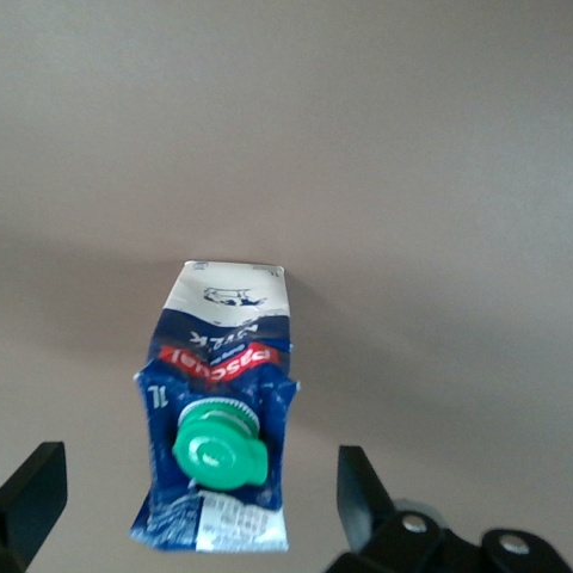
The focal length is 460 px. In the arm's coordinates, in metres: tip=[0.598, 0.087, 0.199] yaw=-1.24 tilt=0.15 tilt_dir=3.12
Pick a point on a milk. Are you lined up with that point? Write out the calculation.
Milk: at (223, 394)
Spot straight below the gripper: (207, 452)
Offset right in the picture ≈ 0.006 m
Offset up in the picture ≈ 0.016 m
Picture right, in the arm's axes = (cos(yaw), sin(yaw)) = (cos(-1.24), sin(-1.24)) = (0.325, -0.946)
Picture up, in the arm's axes = (-sin(yaw), cos(yaw)) = (0.946, 0.325)
Move = offset right × picture right + offset up × picture up = 0.006 × (0.325, -0.946) + 0.016 × (0.946, 0.325) = (0.017, 0.000) m
Goal = tip + move = (0.598, 0.087) + (0.017, 0.000) = (0.615, 0.087) m
Distance to move = √(0.017² + 0.000²) = 0.017 m
Lined up (within 0.02 m)? 0.017 < 0.02, so yes
